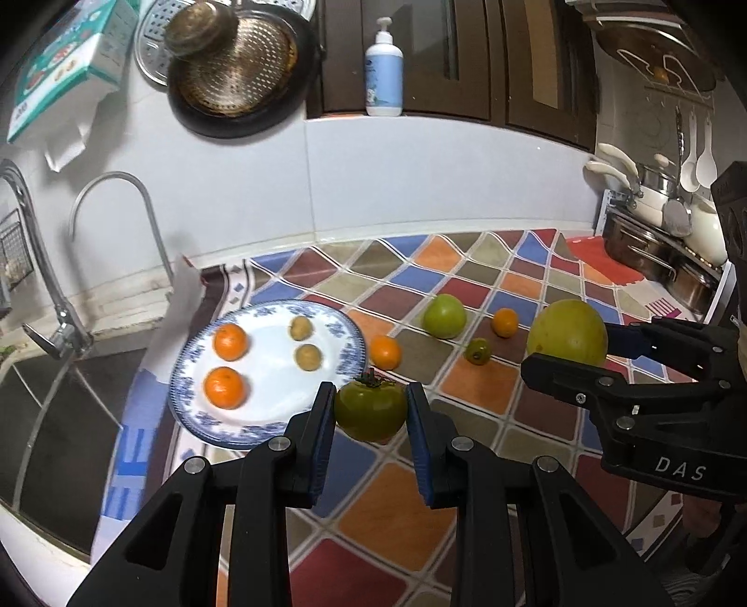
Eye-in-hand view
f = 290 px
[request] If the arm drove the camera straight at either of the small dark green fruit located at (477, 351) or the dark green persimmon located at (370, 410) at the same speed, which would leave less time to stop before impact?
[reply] the dark green persimmon
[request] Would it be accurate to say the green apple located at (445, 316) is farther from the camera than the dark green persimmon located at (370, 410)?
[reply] yes
